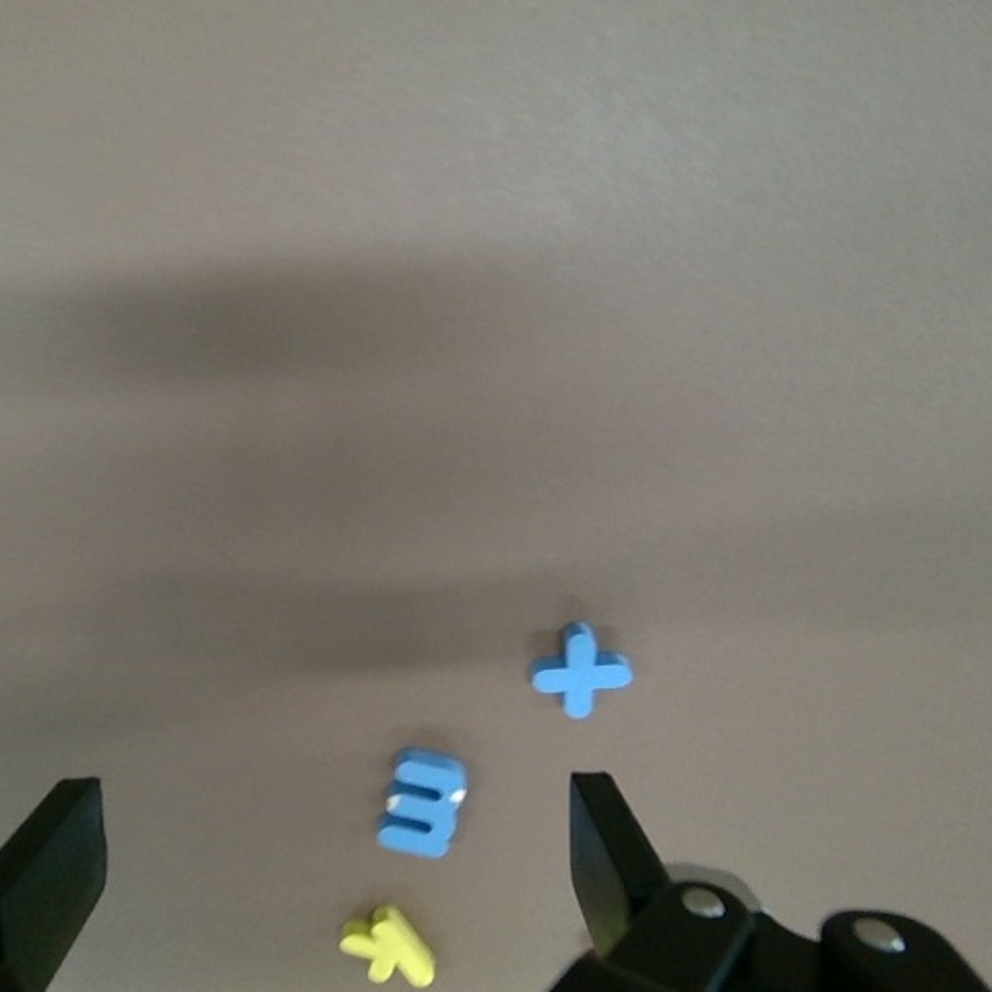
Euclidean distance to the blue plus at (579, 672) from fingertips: 10.8 cm
